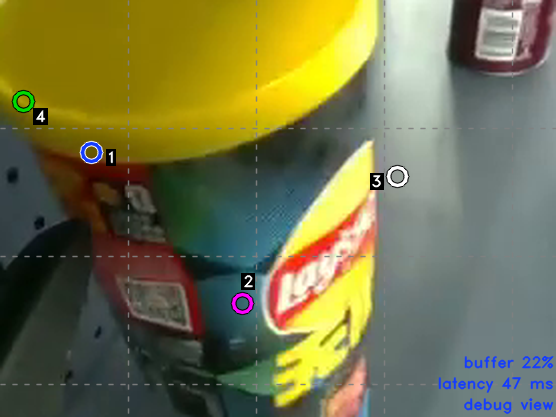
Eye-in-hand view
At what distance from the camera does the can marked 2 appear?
12.8 centimetres
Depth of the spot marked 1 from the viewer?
10.3 centimetres
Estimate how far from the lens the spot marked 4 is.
10.3 centimetres
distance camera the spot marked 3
37.9 centimetres
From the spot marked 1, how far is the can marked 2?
4.3 centimetres
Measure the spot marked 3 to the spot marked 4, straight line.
29.7 centimetres
